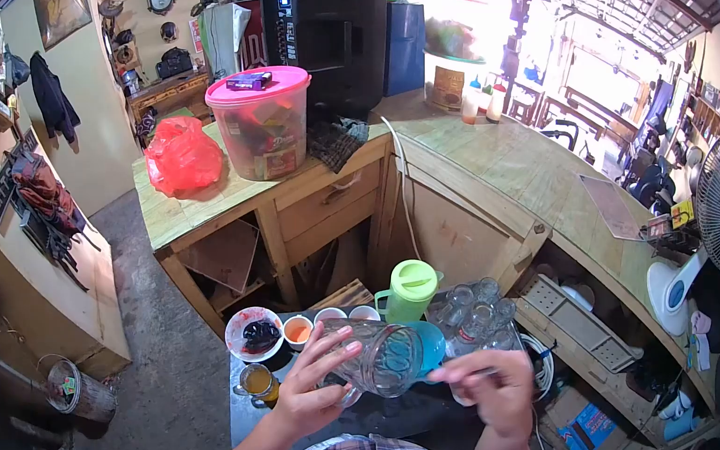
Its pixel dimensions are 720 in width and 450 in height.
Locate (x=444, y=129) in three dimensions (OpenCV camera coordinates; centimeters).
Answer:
(30.3, -33.6, 95.3)

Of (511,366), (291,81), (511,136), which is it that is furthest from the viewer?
(511,136)

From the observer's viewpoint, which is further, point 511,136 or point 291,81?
point 511,136

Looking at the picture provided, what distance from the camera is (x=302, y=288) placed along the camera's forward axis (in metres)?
1.168

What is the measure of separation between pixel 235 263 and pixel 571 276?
3.802ft

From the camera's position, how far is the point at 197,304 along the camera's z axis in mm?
696

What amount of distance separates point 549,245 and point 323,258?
874 mm

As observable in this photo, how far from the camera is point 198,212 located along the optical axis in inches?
24.43

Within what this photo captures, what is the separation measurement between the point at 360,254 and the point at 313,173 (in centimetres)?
71.5

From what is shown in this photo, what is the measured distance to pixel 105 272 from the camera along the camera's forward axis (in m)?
1.533

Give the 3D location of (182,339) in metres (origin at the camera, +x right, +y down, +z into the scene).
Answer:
(-1.064, 0.714, 1.413)

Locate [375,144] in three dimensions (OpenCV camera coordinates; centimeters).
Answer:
(5.1, -25.7, 89.8)

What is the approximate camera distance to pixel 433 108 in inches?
42.26

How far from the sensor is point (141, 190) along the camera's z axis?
69.1cm

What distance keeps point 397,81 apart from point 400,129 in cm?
40.0

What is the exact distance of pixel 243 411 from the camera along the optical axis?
0.572 m

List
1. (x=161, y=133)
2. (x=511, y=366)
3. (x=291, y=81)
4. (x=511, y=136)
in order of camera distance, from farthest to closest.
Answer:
(x=511, y=136) → (x=161, y=133) → (x=291, y=81) → (x=511, y=366)

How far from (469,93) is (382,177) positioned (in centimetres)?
47.4

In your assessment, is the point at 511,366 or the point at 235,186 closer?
the point at 511,366

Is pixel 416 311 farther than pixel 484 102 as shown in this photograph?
No

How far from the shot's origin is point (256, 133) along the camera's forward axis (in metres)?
0.605

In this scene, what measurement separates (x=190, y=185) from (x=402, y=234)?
809mm

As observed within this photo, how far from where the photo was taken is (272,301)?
989 mm
